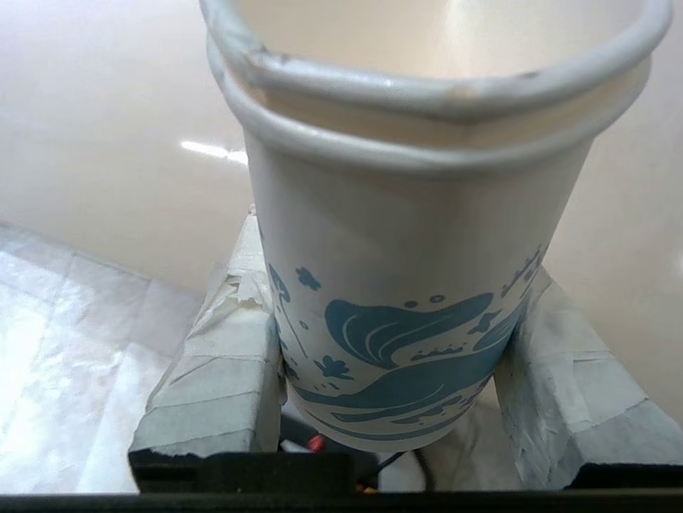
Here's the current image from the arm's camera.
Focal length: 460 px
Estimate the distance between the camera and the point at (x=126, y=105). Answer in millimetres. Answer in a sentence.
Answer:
I'd estimate 336 mm.
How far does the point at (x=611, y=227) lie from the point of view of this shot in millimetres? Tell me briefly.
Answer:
About 216 mm from the camera.
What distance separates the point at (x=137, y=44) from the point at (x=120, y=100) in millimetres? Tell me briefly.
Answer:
Best guess: 46 mm.
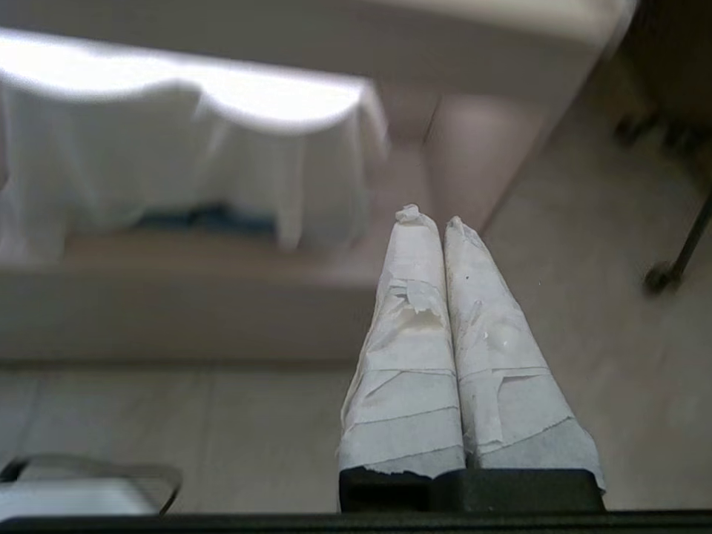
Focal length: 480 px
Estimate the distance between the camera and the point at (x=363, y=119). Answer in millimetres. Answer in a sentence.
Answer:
I'd estimate 727 mm.
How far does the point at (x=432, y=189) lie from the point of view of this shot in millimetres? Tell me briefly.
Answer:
About 944 mm from the camera.
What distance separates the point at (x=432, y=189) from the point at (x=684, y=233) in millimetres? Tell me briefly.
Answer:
Best guess: 1260 mm.
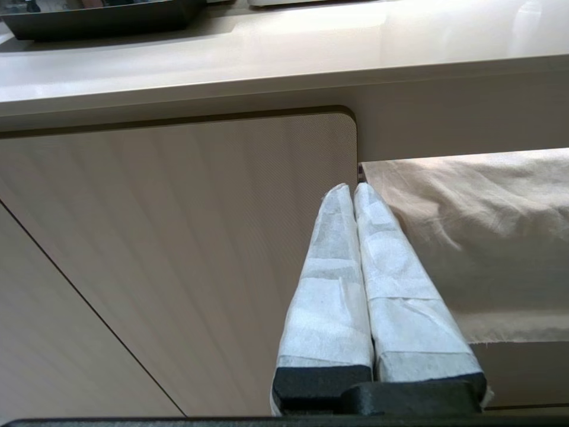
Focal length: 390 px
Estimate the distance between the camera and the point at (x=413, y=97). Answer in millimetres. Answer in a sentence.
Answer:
I'd estimate 359 mm.
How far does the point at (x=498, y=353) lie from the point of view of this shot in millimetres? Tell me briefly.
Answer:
About 681 mm from the camera.
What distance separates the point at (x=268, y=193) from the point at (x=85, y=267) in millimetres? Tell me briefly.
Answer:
Best guess: 287 mm.
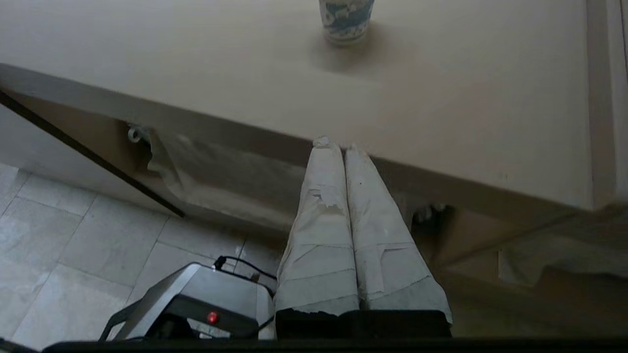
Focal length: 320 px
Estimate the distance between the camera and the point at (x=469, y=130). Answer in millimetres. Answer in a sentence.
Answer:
I'd estimate 317 mm.
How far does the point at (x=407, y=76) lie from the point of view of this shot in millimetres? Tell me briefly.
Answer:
About 347 mm from the camera.
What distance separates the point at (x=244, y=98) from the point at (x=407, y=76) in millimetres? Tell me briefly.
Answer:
Best guess: 179 mm.
